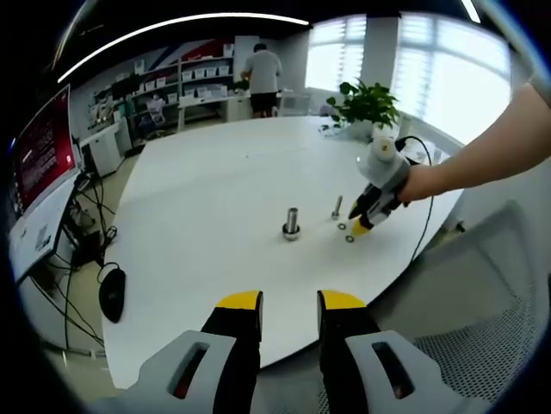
### Which has more distance from the camera: the surface at 301,257 or the surface at 337,147? Tell me briefly.
The surface at 337,147 is farther.

### How long would a straight line from the surface at 228,240 to the surface at 301,257 be? A rough figure will do. Tell me briefly.
It comes to 147 millimetres.

### What's the depth of the surface at 137,144 in this frame? A rough figure will do. Tell me briefly.
The depth is 2691 millimetres.

### Measure how far the surface at 137,144 and the surface at 337,147 are from each other. A rough figure will do. Tell me briefly.
Straight line: 4033 millimetres.

### What distance is the surface at 228,240 from the camera at? A rough figure will do. Tell me briefly.
347 millimetres, roughly.

### The surface at 286,173 vs the surface at 331,156: is the first one nearer the camera? True or false?
true

